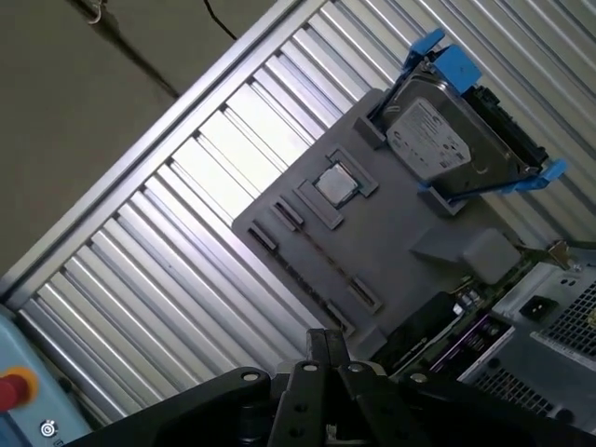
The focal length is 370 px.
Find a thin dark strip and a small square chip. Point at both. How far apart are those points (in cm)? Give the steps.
Thin dark strip: pixel (330, 262), depth ≈ 37.1 cm
Small square chip: pixel (335, 184), depth ≈ 36.2 cm
Gap across the image ≈ 7.7 cm
Depth gap = 37.1 - 36.2 = 0.9 cm
Total distance = √(gap across the image² + depth gap²) = √(7.7² + 0.9²) = 7.8 cm
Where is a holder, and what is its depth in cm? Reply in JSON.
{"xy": [391, 234], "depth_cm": 37.1}
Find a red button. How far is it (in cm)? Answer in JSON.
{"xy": [11, 392], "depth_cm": 32.6}
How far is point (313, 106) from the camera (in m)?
0.375
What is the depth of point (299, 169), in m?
0.370
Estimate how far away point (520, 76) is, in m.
0.375
